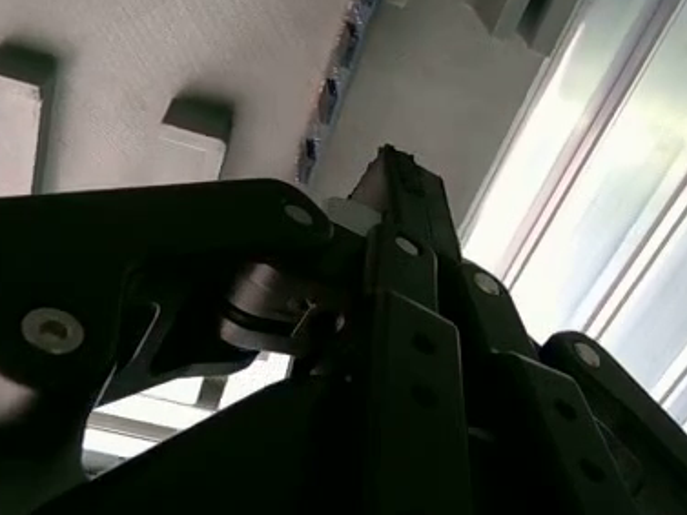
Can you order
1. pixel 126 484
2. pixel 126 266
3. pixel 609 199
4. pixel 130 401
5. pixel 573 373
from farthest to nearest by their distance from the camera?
pixel 130 401 → pixel 609 199 → pixel 573 373 → pixel 126 266 → pixel 126 484

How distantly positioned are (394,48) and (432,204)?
0.185 ft

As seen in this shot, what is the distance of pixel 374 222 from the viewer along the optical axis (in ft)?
0.45

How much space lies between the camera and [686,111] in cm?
20.3

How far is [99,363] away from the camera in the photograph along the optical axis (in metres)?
0.08

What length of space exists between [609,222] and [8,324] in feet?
0.63

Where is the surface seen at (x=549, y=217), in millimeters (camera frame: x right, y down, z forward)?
(64, -12, 223)

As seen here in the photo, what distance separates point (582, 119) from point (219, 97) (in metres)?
0.10

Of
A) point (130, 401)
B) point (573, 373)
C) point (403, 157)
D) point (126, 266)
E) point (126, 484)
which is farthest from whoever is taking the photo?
point (130, 401)

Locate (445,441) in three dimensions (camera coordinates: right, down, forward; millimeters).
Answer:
(11, 21, 81)

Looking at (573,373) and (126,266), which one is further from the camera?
(573,373)

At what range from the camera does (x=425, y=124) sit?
199mm

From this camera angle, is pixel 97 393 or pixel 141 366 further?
pixel 141 366

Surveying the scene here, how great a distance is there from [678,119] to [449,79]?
0.228 feet

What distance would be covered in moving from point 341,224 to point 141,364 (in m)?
0.04

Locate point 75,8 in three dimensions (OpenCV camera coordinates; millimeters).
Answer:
(-66, -62, 178)

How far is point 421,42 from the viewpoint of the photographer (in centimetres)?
18.5

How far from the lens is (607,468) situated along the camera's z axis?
87 mm

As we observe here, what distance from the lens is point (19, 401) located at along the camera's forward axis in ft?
0.23

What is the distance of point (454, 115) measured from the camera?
197mm

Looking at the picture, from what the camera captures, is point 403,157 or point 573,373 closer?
point 573,373

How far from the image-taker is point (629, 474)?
0.11 m

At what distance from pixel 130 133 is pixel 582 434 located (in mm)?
149
